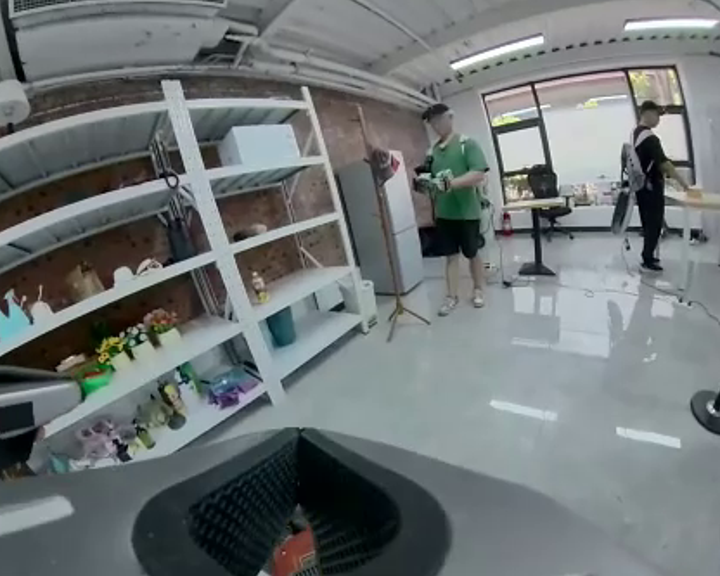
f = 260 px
the surface at <466, 282> distance to camera:
2.78 metres
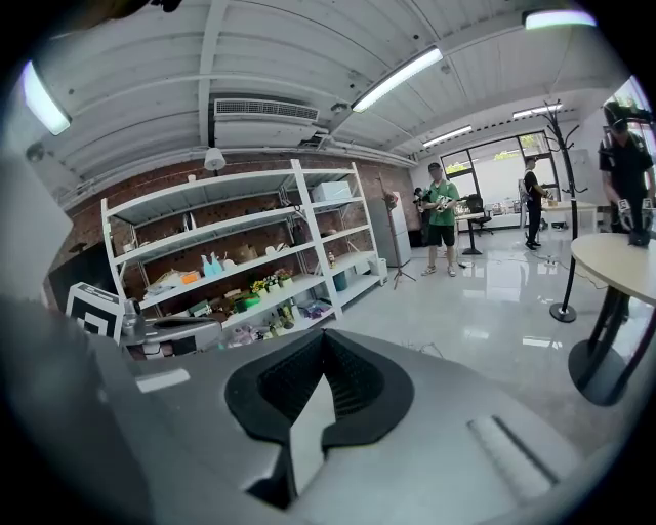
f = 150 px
the surface at <274, 319> distance to camera:
1.75 metres
